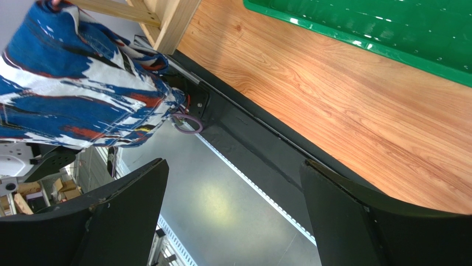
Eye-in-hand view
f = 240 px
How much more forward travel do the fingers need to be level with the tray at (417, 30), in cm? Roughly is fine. Looks like 22 cm.
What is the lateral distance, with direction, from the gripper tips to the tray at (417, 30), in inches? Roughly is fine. 9 in right, roughly.
